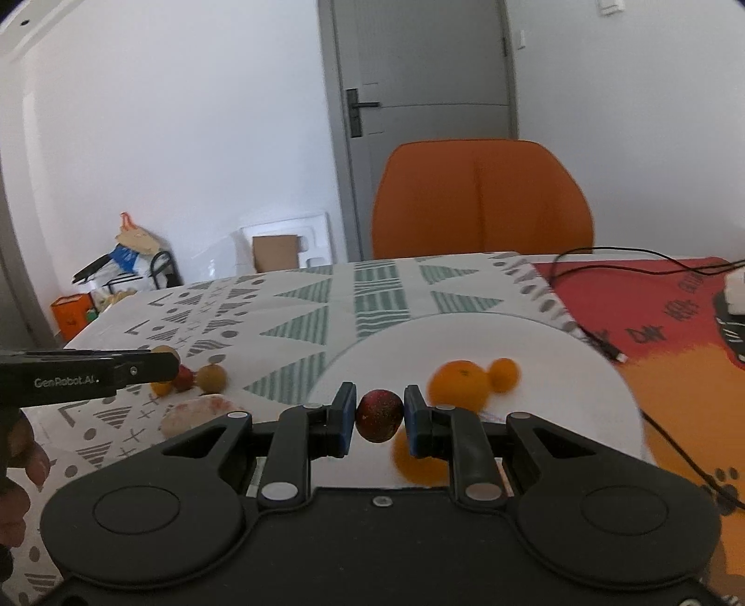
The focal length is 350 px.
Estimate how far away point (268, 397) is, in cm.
26.2
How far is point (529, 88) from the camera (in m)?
1.20
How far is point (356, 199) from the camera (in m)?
1.59
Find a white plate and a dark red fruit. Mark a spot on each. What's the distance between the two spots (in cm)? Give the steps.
White plate: pixel (570, 386), depth ≈ 21.0 cm
Dark red fruit: pixel (378, 415), depth ≈ 11.6 cm
Gap in the image plane ≈ 13.1 cm
Depth gap = 21.0 − 11.6 = 9.4 cm
Total distance = √(gap in the image plane² + depth gap²) = √(13.1² + 9.4²) = 16.1 cm
